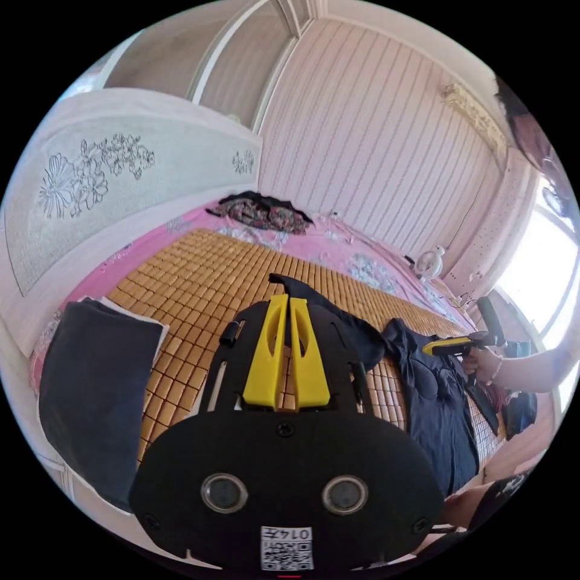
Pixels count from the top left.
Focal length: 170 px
From the lens, the spot at (360,217) is about 162cm away.
The distance of the spot at (166,348) from the spot at (314,393) is about 39cm.
The spot at (206,247) has a depth from the camera of 64cm.
The front-to-back separation from the spot at (241,281) back to the spot at (371,315) is 9cm.
From the spot at (360,217) to the spot at (206,247) it is 160cm.
